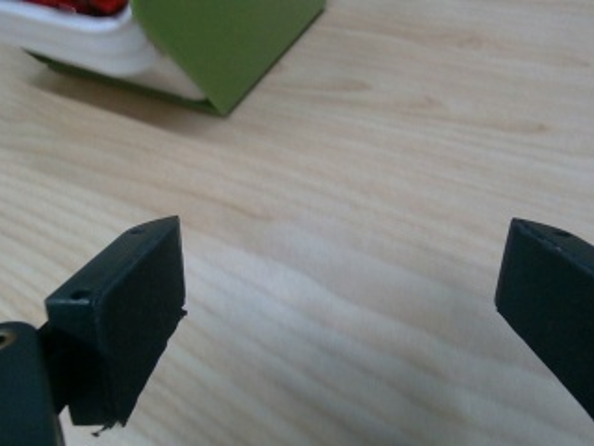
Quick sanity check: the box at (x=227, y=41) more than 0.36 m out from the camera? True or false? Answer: false
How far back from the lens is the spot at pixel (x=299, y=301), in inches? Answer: Somewhere near 5.5 in.
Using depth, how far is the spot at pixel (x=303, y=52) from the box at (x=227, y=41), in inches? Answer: About 2.6 in.
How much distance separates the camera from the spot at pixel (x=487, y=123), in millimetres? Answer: 183 mm, roughly.
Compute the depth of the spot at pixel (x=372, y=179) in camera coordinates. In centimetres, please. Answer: Depth: 16.9 cm.
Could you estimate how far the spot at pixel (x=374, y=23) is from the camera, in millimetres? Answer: I'd say 246 mm.
